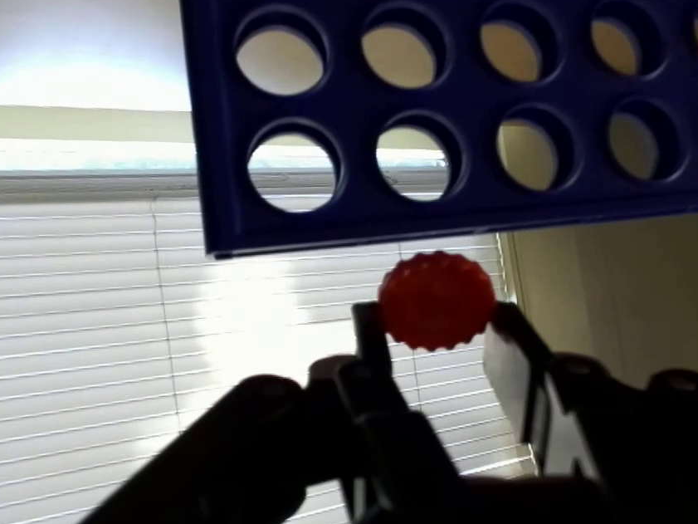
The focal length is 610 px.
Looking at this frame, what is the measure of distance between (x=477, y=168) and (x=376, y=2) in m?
0.056

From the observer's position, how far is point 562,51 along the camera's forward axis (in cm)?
18.7

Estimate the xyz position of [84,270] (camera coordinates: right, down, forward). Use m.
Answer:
(-0.301, 0.009, 0.681)

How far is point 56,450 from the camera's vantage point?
0.639 meters

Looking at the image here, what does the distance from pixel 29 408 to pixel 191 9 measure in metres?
0.599

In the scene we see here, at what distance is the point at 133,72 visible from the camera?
0.601m

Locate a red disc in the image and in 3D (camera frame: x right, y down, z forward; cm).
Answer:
(437, 296), at (2.3, 0.9, 15.8)

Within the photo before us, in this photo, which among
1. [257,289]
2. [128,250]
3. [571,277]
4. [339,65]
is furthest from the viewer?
[571,277]

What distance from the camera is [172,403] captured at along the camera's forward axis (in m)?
0.700

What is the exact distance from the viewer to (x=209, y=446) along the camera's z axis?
101mm

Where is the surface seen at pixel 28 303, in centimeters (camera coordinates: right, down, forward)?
(-34.9, 4.5, 65.1)

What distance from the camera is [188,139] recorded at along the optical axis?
2.514 feet

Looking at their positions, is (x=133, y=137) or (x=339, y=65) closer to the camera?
(x=339, y=65)

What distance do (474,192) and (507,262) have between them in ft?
2.316

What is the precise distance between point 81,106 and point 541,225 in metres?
0.627

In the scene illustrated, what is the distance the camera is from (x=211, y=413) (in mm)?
111

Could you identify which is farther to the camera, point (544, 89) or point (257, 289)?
point (257, 289)

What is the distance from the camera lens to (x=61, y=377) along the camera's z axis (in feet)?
2.142
